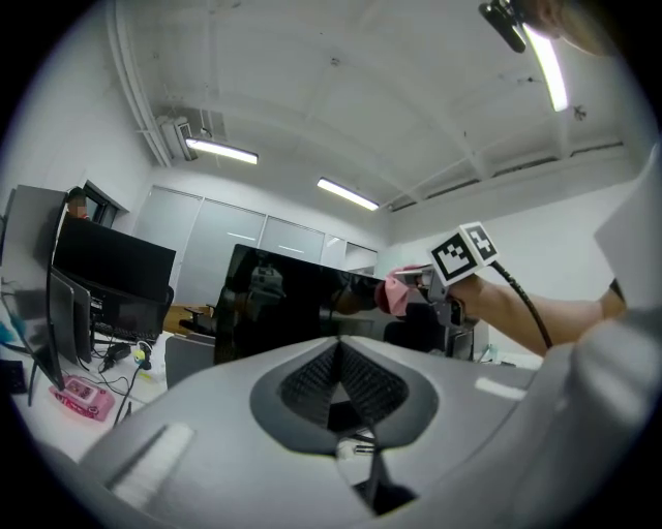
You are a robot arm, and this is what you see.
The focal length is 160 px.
depth of pixel (307, 160) relative to pixel (333, 323), how much more
Answer in m. A rough figure will do. -> How much farther pixel (307, 160) is than pixel (333, 323) from the camera: 2.6 m.
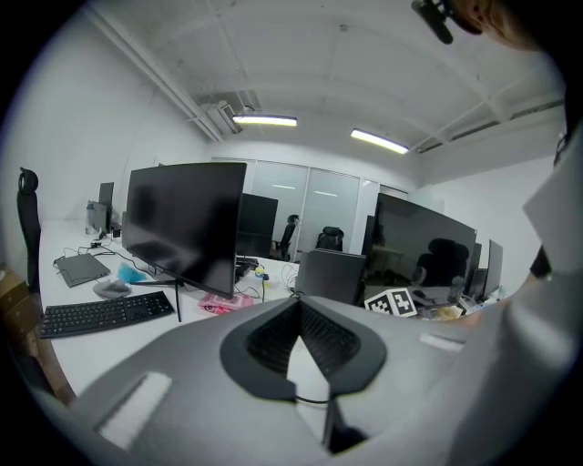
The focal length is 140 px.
depth of pixel (349, 160) relative to pixel (293, 223), how much more
Answer in m. A rough figure will do. -> How much farther pixel (349, 160) is than pixel (293, 223) from the camera: 0.6 m.
